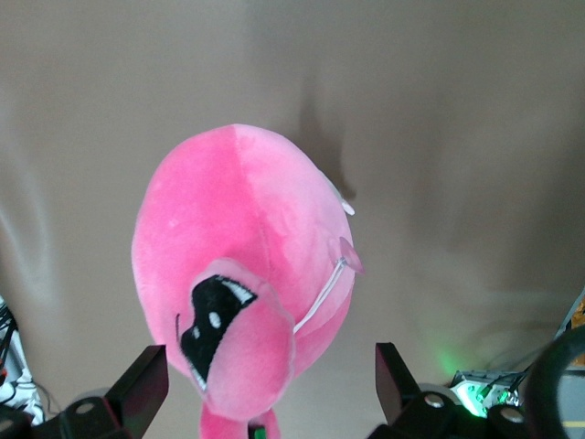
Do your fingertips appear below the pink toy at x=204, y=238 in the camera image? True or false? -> True.
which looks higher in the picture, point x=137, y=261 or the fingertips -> Point x=137, y=261.
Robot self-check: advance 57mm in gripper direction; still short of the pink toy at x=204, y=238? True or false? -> False.
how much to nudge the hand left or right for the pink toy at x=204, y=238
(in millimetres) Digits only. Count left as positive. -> +37
